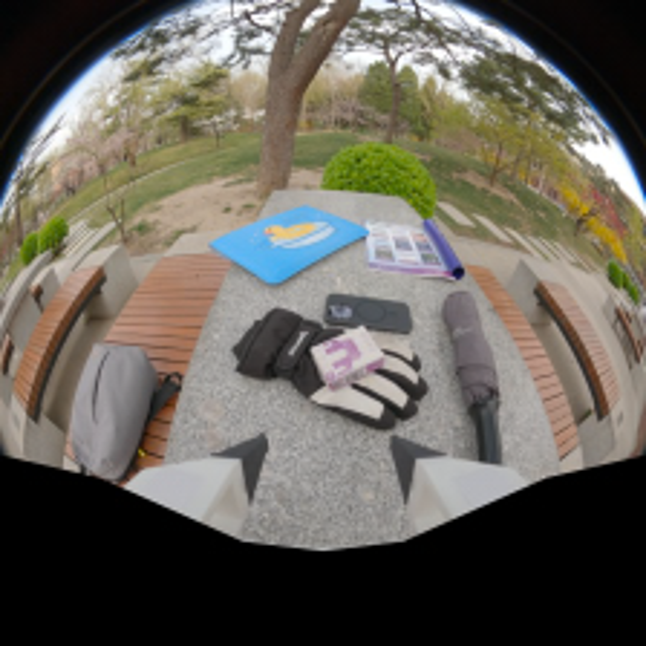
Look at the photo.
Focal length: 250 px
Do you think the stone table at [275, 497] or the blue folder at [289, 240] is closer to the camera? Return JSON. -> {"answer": "stone table"}
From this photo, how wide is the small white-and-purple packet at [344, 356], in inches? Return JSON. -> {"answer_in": 2.9}
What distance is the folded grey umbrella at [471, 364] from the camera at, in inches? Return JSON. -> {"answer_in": 11.8}
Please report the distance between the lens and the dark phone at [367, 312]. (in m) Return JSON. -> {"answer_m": 0.416}
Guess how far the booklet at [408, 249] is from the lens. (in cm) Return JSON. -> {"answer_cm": 60.0}
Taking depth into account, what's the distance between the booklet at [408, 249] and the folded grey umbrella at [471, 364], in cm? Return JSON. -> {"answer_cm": 39.0}
